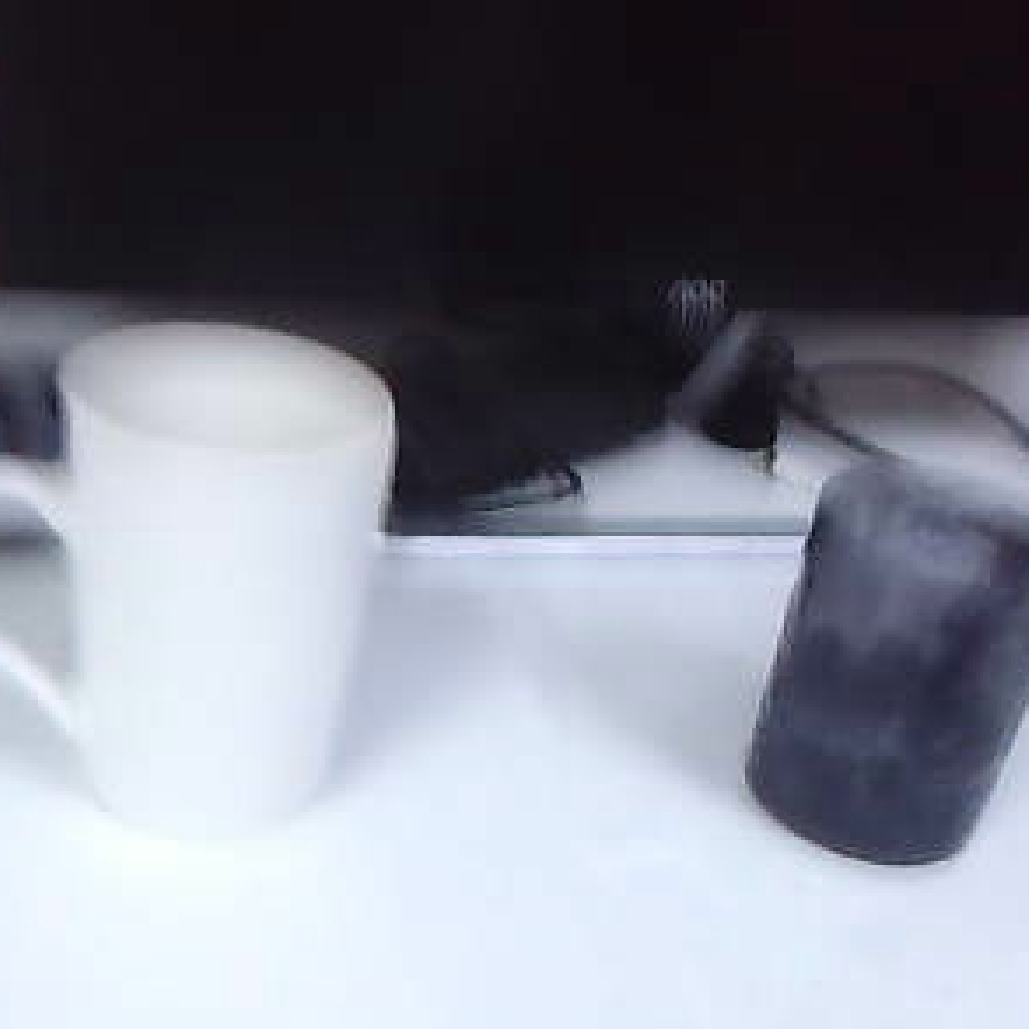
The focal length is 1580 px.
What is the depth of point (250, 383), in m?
0.445
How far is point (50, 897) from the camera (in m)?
0.418
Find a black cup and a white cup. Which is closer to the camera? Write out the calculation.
Black cup: at (936, 593), depth ≈ 43.0 cm
White cup: at (211, 505), depth ≈ 38.1 cm
Depths: 38.1 < 43.0
Answer: white cup
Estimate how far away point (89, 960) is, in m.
0.401
